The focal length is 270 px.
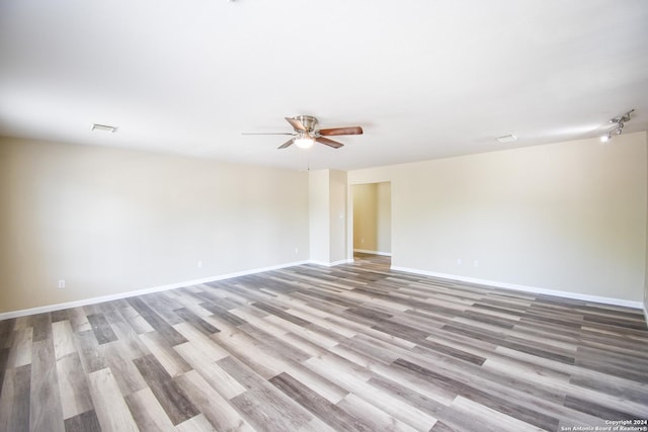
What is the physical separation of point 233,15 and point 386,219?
819cm

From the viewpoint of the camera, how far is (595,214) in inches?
171

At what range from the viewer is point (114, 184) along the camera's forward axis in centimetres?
466

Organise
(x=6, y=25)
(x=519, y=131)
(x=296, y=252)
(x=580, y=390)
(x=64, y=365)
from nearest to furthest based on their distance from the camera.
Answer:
(x=6, y=25)
(x=580, y=390)
(x=64, y=365)
(x=519, y=131)
(x=296, y=252)

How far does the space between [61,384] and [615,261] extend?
714cm

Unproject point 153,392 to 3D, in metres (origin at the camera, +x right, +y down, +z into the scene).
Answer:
(-1.43, 1.47, 2.26)

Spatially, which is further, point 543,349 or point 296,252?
point 296,252

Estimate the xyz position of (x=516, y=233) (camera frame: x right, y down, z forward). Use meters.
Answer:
(3.60, 0.32, 5.04)

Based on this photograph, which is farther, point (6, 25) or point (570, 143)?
point (570, 143)

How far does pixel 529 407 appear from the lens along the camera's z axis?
80.5 inches

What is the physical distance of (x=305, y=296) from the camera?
473 cm

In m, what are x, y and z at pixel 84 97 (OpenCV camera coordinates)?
(-2.29, -1.13, 2.59)

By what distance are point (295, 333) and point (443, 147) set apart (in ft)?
12.9

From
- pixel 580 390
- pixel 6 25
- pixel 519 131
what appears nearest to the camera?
pixel 6 25

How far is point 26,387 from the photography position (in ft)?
7.62

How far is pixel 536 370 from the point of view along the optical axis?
252 cm

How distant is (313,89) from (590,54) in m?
2.08

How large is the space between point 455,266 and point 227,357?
487 centimetres

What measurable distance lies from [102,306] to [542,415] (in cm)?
569

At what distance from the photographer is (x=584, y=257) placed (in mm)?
4426

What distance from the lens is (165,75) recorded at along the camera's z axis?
2.20m

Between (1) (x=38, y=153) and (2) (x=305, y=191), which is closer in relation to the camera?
(1) (x=38, y=153)

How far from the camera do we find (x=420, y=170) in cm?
628
